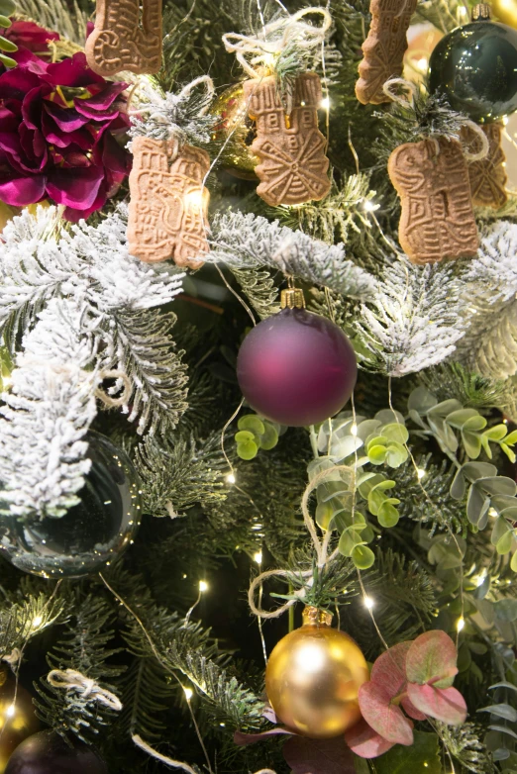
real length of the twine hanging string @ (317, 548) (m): 0.101
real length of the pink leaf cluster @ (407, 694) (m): 0.084
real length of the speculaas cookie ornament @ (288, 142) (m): 0.074
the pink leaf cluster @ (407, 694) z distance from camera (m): 0.557
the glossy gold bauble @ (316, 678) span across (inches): 2.3
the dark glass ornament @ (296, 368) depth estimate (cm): 52.8
